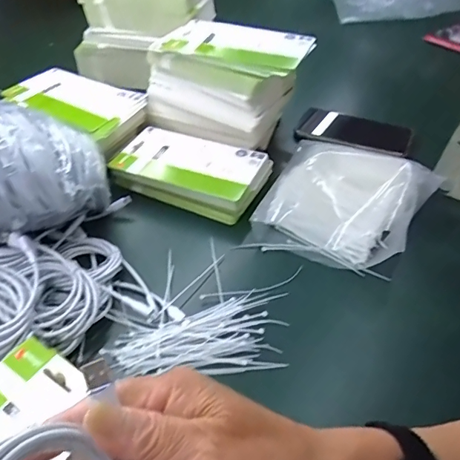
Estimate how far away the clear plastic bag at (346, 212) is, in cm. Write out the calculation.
Opposite edges: (265, 195), (405, 246)
True size ≈ 18.3 cm
Size in the image = √((405 − 265)² + (246 − 195)²) = 149 px
Focal length ≈ 460 px
Depth = focal length × true size ÷ size in the image = 460 × 18.3 ÷ 149 = 56.5 cm
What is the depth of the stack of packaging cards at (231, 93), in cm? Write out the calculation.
Opposite edges: (147, 51), (313, 50)
True size ≈ 23.2 cm
Size in the image = √((313 − 147)² + (51 − 50)²) = 166 px
Depth = focal length × true size ÷ size in the image = 460 × 23.2 ÷ 166 = 64.3 cm
